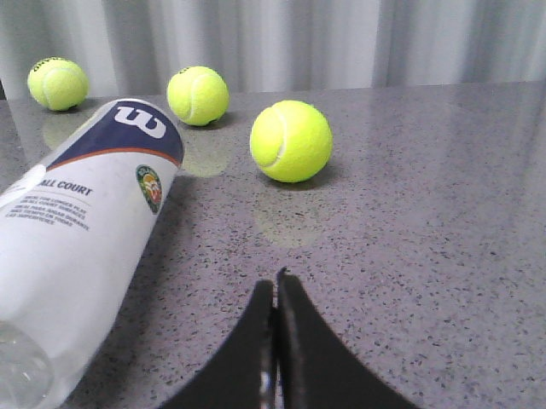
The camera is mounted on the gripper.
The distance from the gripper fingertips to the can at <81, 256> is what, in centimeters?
9.7 cm.

